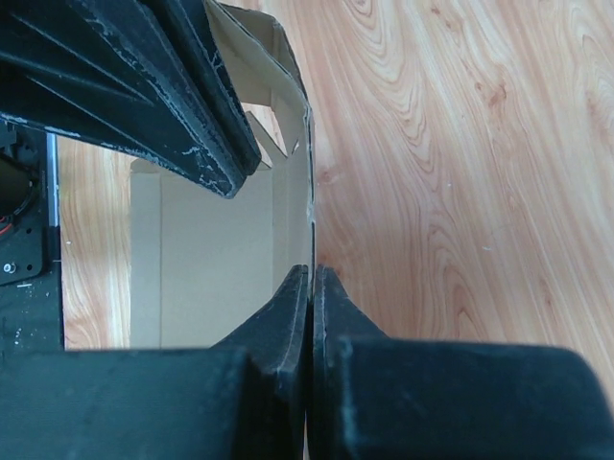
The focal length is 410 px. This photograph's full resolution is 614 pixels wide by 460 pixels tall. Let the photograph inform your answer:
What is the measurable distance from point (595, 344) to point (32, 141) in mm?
582

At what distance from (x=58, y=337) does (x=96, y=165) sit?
0.183 m

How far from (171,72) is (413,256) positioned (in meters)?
0.294

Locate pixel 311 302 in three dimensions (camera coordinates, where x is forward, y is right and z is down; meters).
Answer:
(0.108, 0.001, 0.019)

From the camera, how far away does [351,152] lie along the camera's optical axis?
39.3cm

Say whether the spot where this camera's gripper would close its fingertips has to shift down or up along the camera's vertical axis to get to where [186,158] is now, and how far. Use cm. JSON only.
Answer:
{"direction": "up", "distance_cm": 3.8}

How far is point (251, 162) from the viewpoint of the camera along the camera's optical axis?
0.444ft

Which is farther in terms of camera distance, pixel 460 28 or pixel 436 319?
pixel 460 28

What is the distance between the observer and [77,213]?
439 mm

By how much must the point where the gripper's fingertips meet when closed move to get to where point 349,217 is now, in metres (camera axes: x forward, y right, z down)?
(0.230, 0.044, -0.029)

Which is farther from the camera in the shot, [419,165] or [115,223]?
[115,223]

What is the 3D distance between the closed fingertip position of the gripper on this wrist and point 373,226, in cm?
23.3

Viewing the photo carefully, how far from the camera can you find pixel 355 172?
1.273ft

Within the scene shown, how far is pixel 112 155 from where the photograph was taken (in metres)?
0.447

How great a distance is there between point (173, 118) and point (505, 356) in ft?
0.319

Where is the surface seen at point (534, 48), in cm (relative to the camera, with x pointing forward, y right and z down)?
(38.1, 21.5, -17.1)

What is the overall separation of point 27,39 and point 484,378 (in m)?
0.121

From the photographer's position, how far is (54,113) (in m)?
0.117

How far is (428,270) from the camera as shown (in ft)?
1.161

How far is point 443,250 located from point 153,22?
0.308m

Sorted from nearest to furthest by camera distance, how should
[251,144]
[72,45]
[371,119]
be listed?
[72,45], [251,144], [371,119]

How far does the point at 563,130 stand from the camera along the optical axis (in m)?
0.358

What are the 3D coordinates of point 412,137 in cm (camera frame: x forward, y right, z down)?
(38.5, 9.9, -8.7)

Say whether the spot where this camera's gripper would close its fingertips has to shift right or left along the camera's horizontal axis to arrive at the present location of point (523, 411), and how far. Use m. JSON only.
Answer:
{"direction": "right", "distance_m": 0.021}

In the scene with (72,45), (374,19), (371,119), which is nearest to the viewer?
(72,45)

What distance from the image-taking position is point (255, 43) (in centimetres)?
13.5

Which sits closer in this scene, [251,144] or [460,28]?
[251,144]
